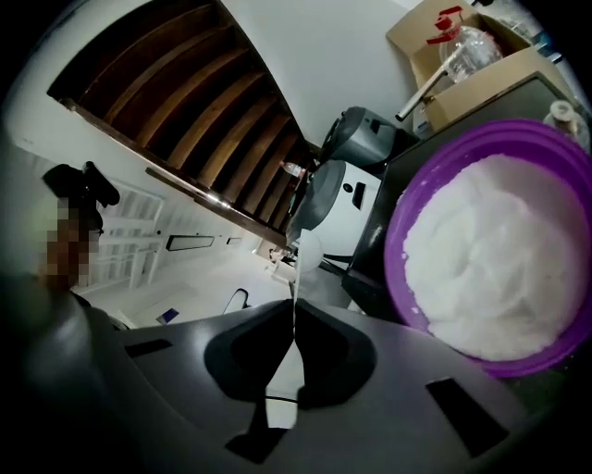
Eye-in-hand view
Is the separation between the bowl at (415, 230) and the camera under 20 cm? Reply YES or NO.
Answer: YES.
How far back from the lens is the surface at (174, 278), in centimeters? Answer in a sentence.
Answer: The surface at (174, 278) appears at a camera distance of 178.2 cm.
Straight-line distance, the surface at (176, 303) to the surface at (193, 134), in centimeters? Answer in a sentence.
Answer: The distance of the surface at (176, 303) from the surface at (193, 134) is about 196.3 cm.
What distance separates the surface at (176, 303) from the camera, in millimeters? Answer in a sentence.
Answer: The camera is separated from the surface at (176, 303) by 1393 mm.
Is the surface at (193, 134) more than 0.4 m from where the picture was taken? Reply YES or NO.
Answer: YES.
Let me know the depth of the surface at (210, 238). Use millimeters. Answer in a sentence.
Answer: In camera coordinates, the surface at (210, 238) has a depth of 2380 mm.
